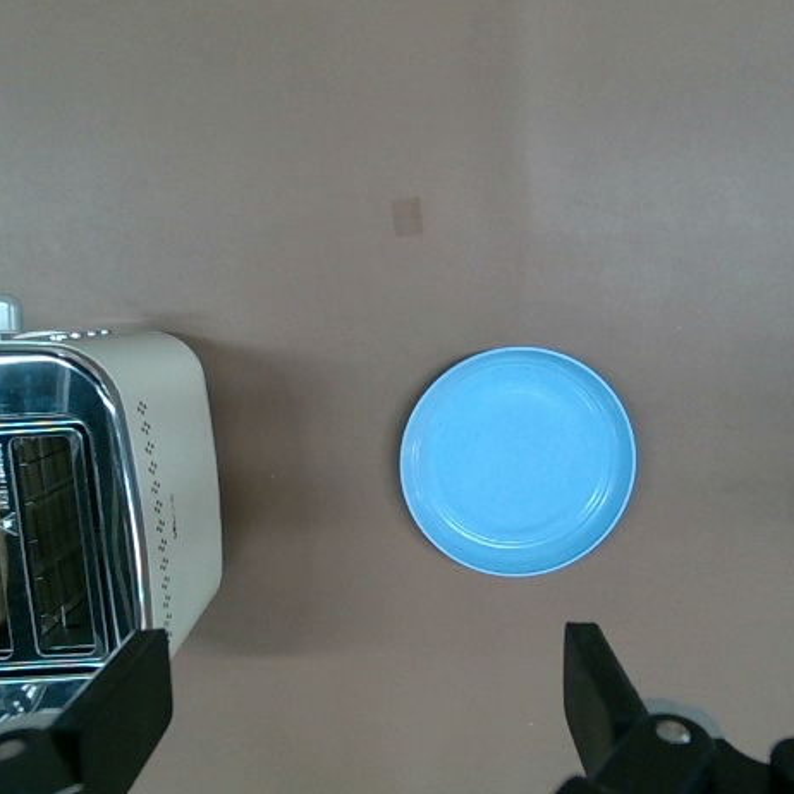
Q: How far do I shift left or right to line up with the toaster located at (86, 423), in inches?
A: Just about 7.2 in left.
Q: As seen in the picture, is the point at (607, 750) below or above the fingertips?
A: In the picture, the point at (607, 750) is below the fingertips.
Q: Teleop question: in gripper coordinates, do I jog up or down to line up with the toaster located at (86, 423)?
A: It's up in the gripper's frame.
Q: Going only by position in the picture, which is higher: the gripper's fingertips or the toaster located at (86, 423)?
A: In the picture, the toaster located at (86, 423) appears higher than the gripper's fingertips.
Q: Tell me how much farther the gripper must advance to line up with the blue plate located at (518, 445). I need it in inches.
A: Something like 16.1 in.
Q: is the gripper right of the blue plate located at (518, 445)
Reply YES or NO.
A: NO
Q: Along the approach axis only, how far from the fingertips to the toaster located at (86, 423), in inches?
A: 9.0 in along the approach axis.
